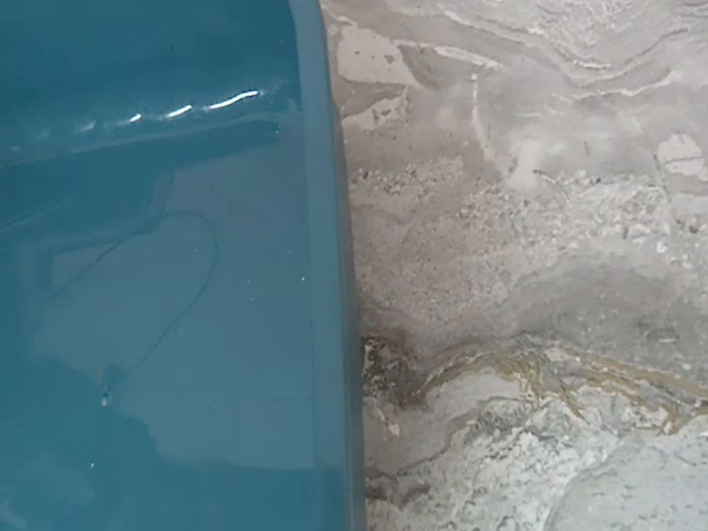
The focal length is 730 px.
Operator: how about point (468, 421), is it farther than 30 cm from the camera
Write 1 for yes and 0 for no.
Robot: 0
Operator: Looking at this photo, what's the depth of point (680, 134)? Reply in plain English.
Robot: The range from the camera to point (680, 134) is 22.5 cm.
Operator: Find the distance between point (613, 427) and the camera. Reply in plain English.
Robot: Looking through the camera, point (613, 427) is about 21.3 cm away.
Operator: Can you tell how far point (55, 376) is from the camera? Reply in plain English.
Robot: Measured from the camera, point (55, 376) is 27.2 cm away.
Operator: distance from camera to point (167, 459)? Reply in plain English.
Robot: Point (167, 459) appears at a camera distance of 25.1 cm.
Operator: How far is point (468, 421) away from point (613, 427)? Reply in plain English.
Robot: Going straight from point (468, 421) to point (613, 427) covers 4.2 cm.
